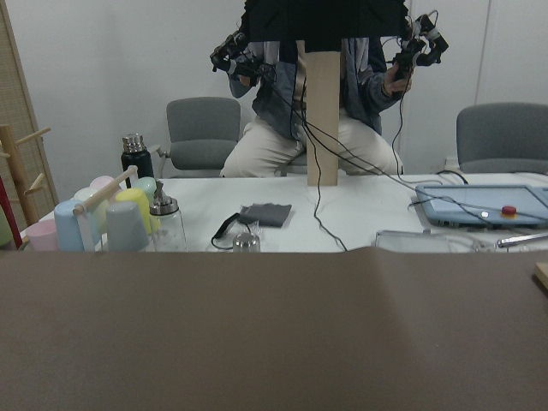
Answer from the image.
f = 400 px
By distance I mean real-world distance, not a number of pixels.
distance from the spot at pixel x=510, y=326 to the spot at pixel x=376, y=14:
0.861 meters
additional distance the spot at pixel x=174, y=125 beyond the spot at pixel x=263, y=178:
1.026 meters
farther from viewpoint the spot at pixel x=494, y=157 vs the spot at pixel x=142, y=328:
The spot at pixel x=494, y=157
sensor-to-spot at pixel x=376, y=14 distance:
1.039 meters
